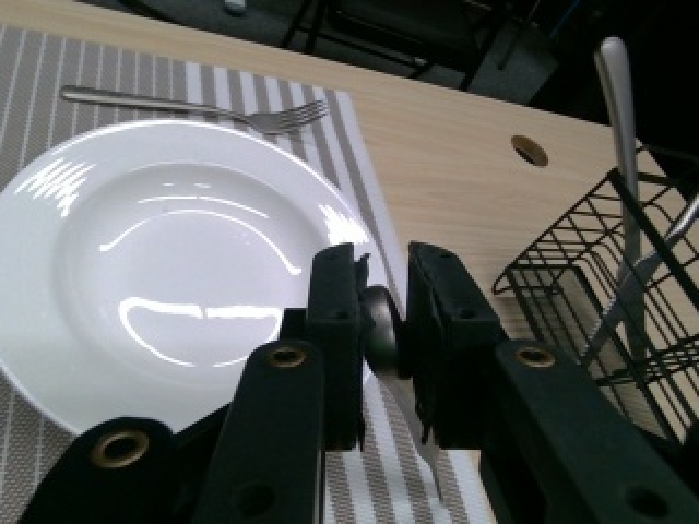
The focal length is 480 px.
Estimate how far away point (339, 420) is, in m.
0.079
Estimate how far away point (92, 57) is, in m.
0.357
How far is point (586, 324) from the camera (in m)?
0.391
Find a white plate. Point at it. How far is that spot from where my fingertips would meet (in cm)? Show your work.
Where the fingertips would meet: at (383, 293), depth ≈ 11.4 cm
White plate: at (153, 234), depth ≈ 28.5 cm
Ahead = object depth − fingertip depth = 28.5 − 11.4 = 17.1 cm
Right of the fingertips ≈ -12.4 cm
Down from the fingertips ≈ -2.4 cm
Total distance = √(ahead² + right² + down²) = √(17.1² + (-12.4)² + (-2.4)²) = 21.3 cm
